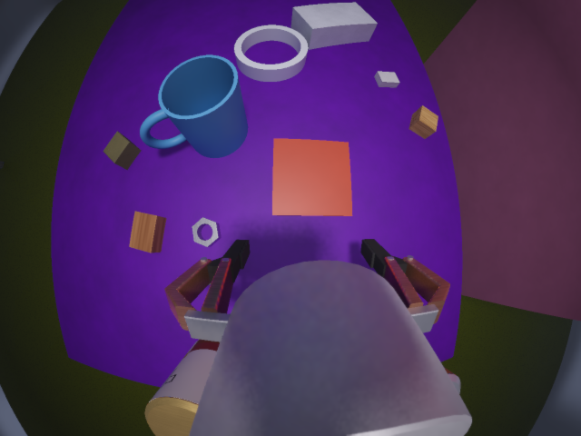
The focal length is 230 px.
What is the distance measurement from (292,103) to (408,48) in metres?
0.251

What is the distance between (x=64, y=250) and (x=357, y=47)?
52.0 cm

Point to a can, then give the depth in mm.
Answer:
[182,391], 108 mm

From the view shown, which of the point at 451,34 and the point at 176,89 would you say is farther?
the point at 451,34

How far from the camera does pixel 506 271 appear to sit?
0.373m

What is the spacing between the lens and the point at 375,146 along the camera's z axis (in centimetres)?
25.0

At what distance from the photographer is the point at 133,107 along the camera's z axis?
0.235 meters

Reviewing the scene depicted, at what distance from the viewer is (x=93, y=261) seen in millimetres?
212

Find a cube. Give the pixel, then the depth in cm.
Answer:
(423,122), 23.1 cm

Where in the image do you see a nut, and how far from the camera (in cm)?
[198, 232], 21.7 cm

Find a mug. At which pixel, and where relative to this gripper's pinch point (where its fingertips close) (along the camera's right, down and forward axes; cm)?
(198, 96), offset (-11.0, -15.2, 2.4)

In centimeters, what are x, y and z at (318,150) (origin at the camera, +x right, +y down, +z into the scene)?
(3.0, -7.4, 24.2)

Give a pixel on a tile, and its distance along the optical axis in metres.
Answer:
(311, 178), 0.238 metres

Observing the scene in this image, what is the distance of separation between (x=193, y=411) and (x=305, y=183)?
22.4 cm

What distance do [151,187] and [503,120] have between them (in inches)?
28.41

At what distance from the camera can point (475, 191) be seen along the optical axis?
490 millimetres

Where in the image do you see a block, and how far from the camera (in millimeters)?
[147,232], 200 millimeters

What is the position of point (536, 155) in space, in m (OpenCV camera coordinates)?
(0.530, -0.134, 0.270)

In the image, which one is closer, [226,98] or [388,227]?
[226,98]

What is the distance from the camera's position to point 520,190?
331 mm

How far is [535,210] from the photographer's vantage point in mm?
291

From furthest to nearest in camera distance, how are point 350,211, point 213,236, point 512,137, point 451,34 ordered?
point 451,34 → point 512,137 → point 350,211 → point 213,236

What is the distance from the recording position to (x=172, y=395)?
10.2cm
